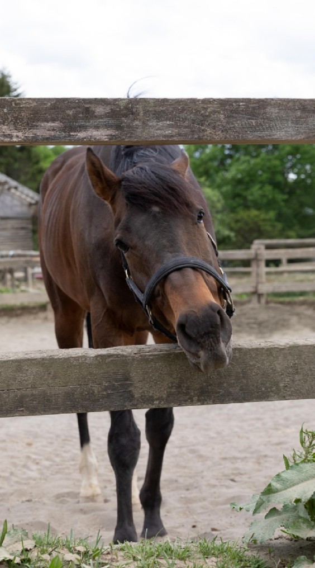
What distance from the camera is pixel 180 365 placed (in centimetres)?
202

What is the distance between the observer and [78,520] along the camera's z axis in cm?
381

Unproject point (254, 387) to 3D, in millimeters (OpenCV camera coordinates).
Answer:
(349, 369, 2045)

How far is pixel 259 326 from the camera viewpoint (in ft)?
37.0

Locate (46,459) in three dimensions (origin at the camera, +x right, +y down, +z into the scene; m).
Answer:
(-0.97, 1.54, 5.02)

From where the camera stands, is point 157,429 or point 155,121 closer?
point 155,121

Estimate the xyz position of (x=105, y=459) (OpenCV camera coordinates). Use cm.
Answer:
(-46, 157, 512)

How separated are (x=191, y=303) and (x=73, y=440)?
406 centimetres

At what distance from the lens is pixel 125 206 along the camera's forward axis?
103 inches

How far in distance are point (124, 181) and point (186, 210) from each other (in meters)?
0.40

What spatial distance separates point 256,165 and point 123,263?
36.0 metres

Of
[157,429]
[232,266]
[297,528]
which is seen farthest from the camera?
[232,266]

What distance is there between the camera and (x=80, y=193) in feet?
12.3

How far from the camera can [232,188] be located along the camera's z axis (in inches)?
1494

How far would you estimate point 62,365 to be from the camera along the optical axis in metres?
1.95

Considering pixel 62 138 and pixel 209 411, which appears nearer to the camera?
pixel 62 138

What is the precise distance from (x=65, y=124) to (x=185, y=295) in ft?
2.42

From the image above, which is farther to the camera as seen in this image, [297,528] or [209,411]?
[209,411]

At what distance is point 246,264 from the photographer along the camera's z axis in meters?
28.0

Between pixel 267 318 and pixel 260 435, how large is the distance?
664 cm

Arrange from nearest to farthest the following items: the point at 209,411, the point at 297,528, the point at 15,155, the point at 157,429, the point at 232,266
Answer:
the point at 297,528 → the point at 157,429 → the point at 209,411 → the point at 232,266 → the point at 15,155

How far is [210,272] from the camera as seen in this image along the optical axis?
7.22 ft

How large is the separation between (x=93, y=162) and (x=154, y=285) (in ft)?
2.41
